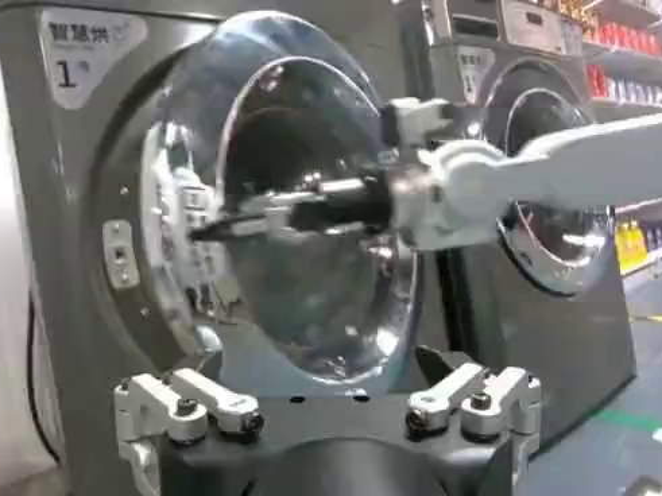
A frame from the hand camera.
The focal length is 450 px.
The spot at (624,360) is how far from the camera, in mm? 1299 millimetres from the camera.
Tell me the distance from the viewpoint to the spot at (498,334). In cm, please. Depth: 94.2 centimetres.
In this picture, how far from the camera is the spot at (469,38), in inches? 38.1 inches.
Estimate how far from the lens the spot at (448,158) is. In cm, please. Roughly 44.2 centimetres from the viewpoint.
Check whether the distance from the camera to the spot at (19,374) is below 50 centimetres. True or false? false
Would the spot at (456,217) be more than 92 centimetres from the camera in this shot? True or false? false
